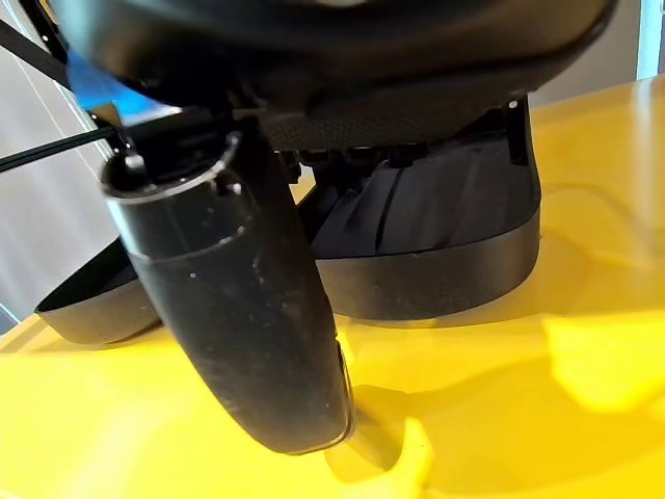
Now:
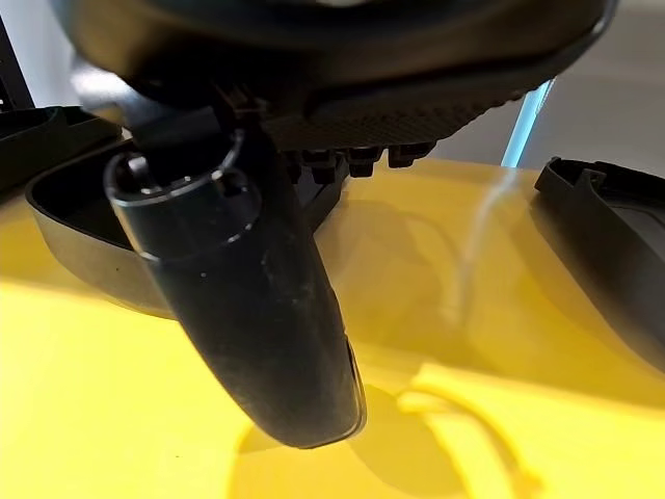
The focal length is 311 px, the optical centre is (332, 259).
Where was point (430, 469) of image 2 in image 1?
out of view
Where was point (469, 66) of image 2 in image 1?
on the gripper
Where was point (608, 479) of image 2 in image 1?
out of view
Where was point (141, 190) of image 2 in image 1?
on the gripper
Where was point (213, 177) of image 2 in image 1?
on the gripper
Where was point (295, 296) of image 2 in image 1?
on the gripper
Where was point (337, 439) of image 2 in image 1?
on the gripper
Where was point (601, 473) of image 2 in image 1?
out of view
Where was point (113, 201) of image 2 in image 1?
on the gripper
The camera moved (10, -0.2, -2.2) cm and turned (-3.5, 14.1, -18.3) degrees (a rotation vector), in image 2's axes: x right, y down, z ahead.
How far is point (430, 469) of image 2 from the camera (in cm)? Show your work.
Match in image 1: out of view, so can't triangulate
Estimated depth ≈ 12.6 cm
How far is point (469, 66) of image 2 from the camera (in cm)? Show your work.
Match in image 1: it moves with the camera, so can't triangulate
Estimated depth ≈ 4.6 cm
